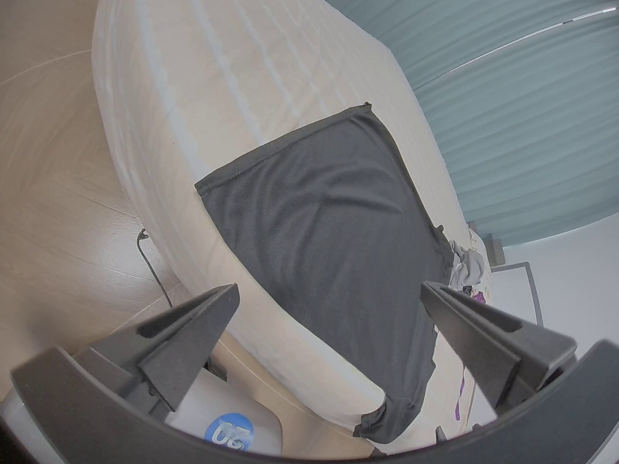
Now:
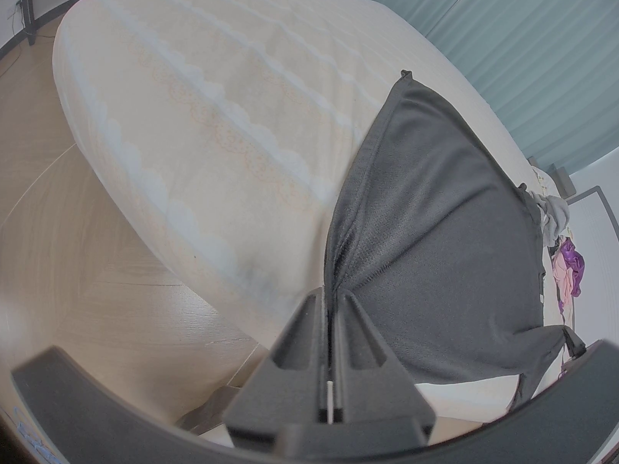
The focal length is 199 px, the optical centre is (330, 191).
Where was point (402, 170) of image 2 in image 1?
[322, 157]
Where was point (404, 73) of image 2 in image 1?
[365, 104]
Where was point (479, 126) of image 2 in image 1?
[421, 170]
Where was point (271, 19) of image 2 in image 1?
[282, 28]
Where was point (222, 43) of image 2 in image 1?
[242, 33]
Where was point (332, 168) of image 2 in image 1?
[274, 134]
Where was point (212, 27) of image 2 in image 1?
[240, 19]
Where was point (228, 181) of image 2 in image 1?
[212, 112]
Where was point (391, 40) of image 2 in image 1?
[372, 79]
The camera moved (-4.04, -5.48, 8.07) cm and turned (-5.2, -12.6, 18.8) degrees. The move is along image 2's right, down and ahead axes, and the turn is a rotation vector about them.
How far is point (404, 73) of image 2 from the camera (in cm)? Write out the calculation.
In image 1: (365, 104)
Lens distortion: too large to triangulate
Depth by eye ≈ 32.4 cm
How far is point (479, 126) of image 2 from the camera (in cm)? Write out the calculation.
In image 1: (421, 170)
Lens distortion: too large to triangulate
Depth by eye ≈ 48.9 cm
